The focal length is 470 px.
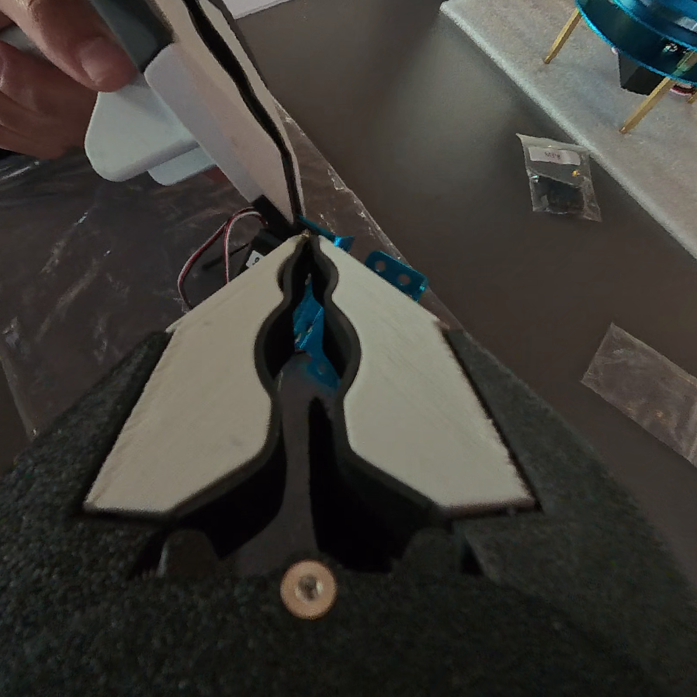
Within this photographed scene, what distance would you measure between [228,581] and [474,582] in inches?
1.07

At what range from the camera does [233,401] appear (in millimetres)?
80

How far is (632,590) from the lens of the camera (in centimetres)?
6.2

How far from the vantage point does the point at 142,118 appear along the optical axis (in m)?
0.143

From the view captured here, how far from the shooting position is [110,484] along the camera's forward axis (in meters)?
0.067

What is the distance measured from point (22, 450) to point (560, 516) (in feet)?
0.588

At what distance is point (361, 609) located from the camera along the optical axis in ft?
0.177

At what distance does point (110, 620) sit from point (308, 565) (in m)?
0.022

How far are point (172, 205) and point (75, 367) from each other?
87 mm

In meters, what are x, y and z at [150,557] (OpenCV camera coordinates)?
(-0.025, 0.025, 0.061)

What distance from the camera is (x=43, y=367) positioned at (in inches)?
7.07

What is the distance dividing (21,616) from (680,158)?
370mm

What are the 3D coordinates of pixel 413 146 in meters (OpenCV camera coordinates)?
(0.036, -0.118, 0.261)

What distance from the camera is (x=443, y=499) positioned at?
0.069m

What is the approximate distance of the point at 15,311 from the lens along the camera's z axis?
184 millimetres

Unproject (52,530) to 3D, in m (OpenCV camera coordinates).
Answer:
(-0.039, 0.023, 0.062)

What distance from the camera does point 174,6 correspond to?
0.132m
